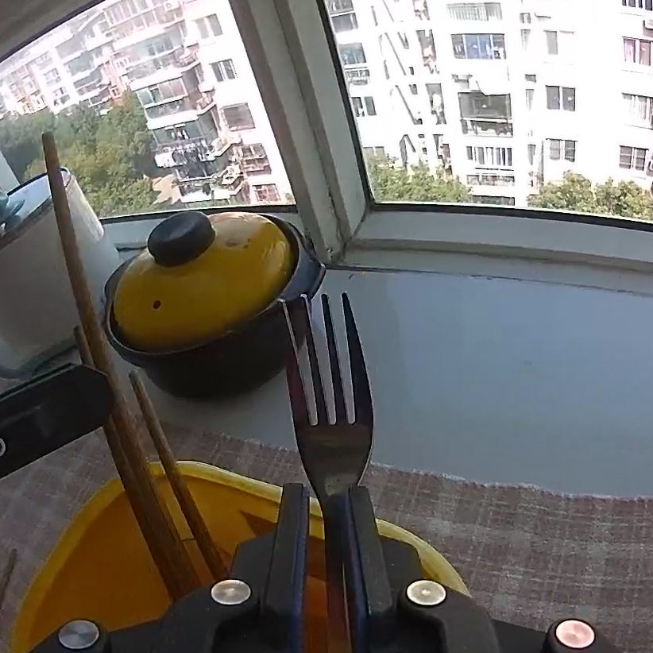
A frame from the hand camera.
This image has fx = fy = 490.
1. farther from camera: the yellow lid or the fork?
the yellow lid
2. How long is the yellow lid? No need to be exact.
14cm
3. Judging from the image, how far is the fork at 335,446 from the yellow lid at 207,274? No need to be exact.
23cm
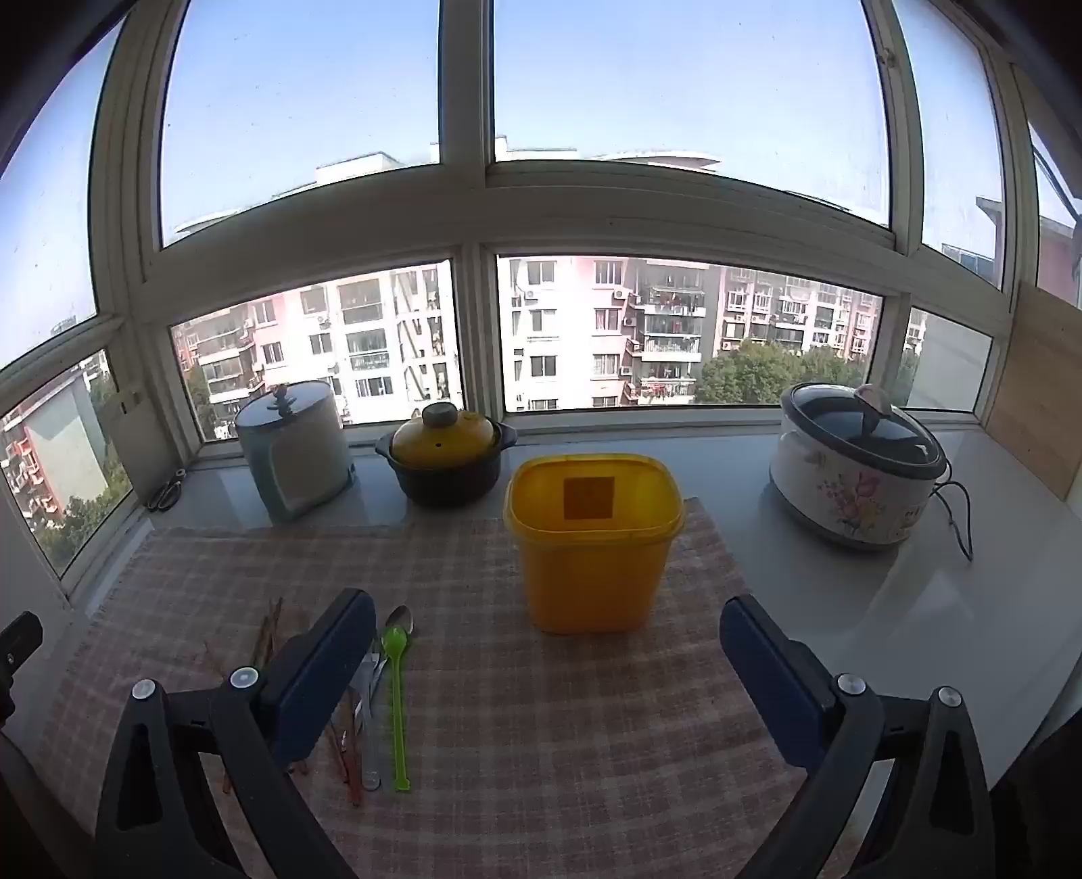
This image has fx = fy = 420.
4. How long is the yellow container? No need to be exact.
17cm
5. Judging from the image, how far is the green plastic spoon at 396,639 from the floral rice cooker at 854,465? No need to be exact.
53cm
